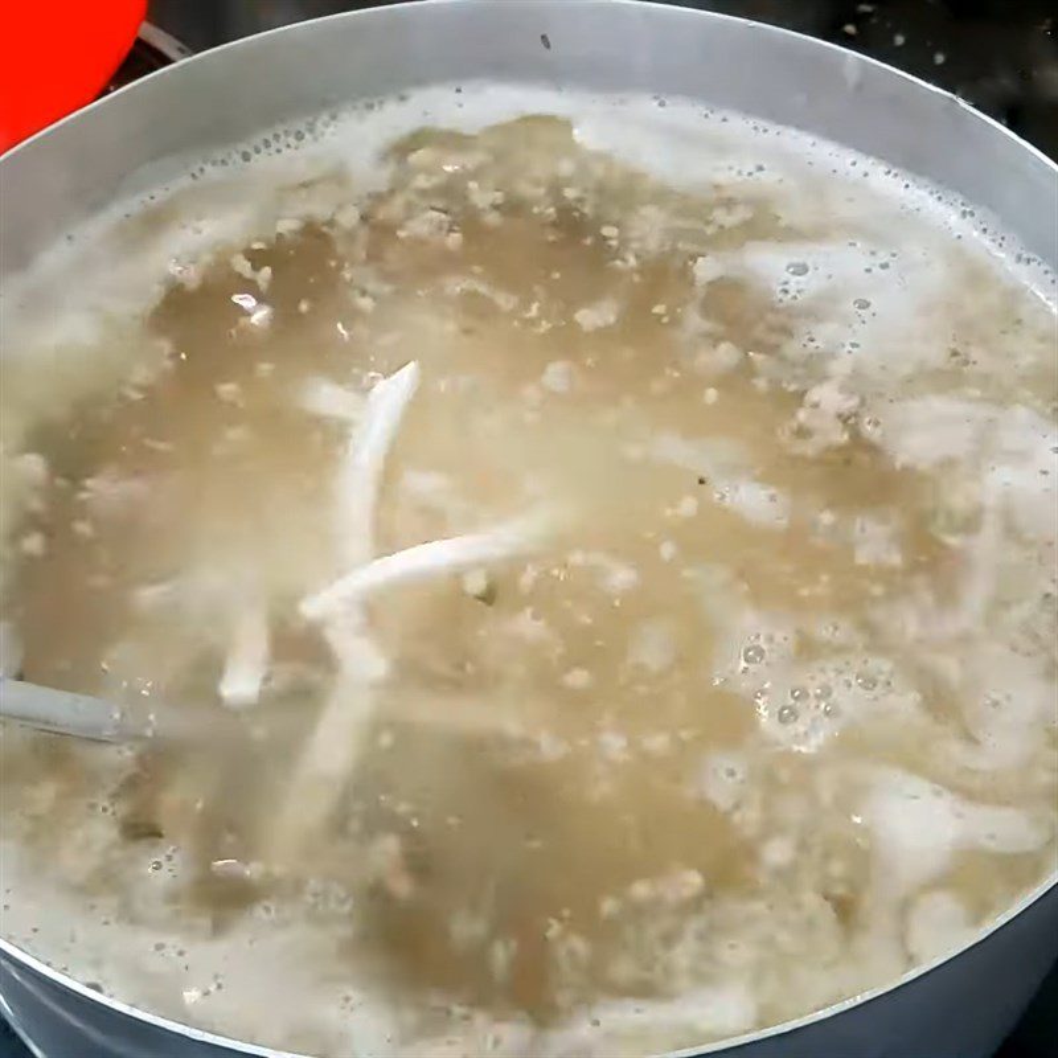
gripper opening for the thick white noodle at pixel 427,565 ... 9 mm.
depth reading for the thick white noodle at pixel 427,565 ... 591 mm.
